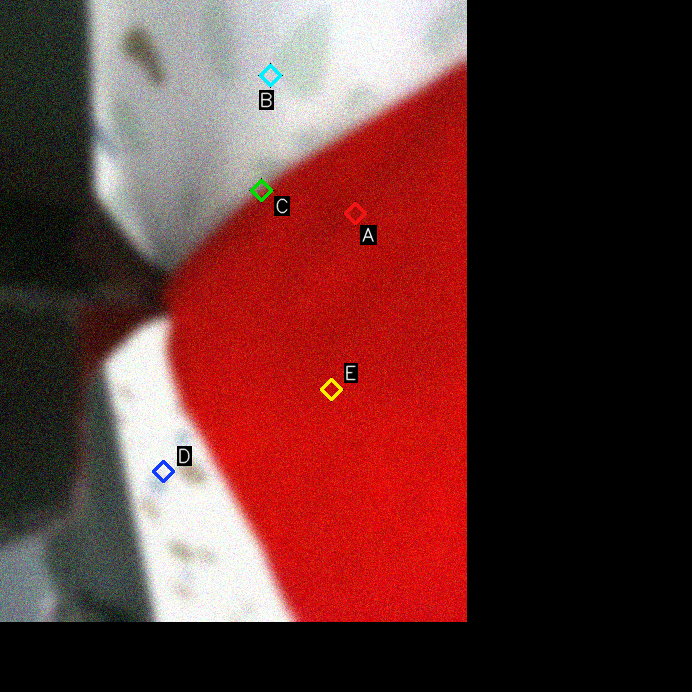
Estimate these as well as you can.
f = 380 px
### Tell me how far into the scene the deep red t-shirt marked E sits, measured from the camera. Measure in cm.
12.1

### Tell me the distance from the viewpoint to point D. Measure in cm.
20.2

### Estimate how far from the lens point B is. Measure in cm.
10.4

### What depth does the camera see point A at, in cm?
10.0

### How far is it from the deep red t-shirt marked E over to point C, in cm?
6.6

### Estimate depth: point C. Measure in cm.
11.5

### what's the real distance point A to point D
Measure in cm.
16.5

